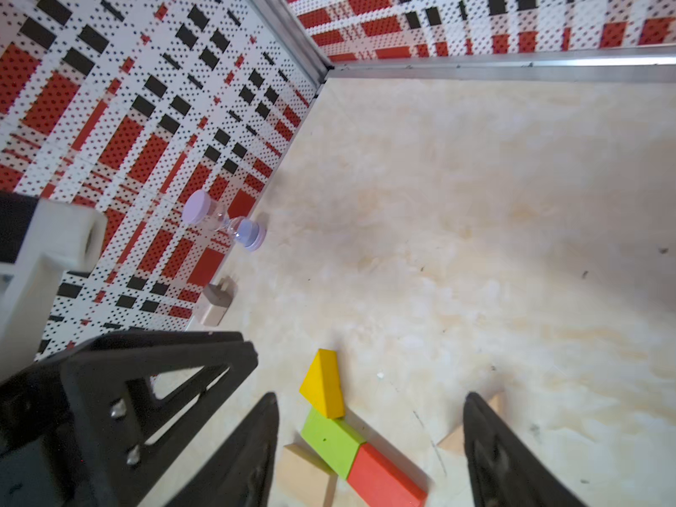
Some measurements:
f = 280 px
**Hey, which is nearer the camera, the small tan plug cube near (215,302) or the spot at pixel (225,245)?
A) the spot at pixel (225,245)
B) the small tan plug cube near (215,302)**
B)

**Depth of the spot at pixel (578,428) from the viewer?
A) 19.2 in
B) 13.6 in
C) 9.7 in
D) 6.8 in**
D)

**If you measured straight from the spot at pixel (184,299) to the small tan plug cube near (215,302) with a ruler, what would you get?
A) 6.6 in
B) 12.2 in**
A)

**Which of the two, the spot at pixel (535,363) or the spot at pixel (381,419), is further from the camera?
A) the spot at pixel (535,363)
B) the spot at pixel (381,419)**
B)

**I want to know how far the spot at pixel (184,299) is from the camera.
A) 21.5 in
B) 2.9 in
C) 11.1 in
D) 5.7 in**
A)

**How far does the spot at pixel (514,155) lie from the point of view of this shot?
A) 5.3 in
B) 10.1 in
C) 19.4 in**
B)

**For this image, determine the depth of the spot at pixel (517,115).
A) 4.5 in
B) 16.2 in
C) 6.9 in
D) 10.6 in**
D)

**Quick check: how far is the spot at pixel (535,363) from the spot at pixel (225,245)?
A) 10.1 in
B) 20.3 in**
B)

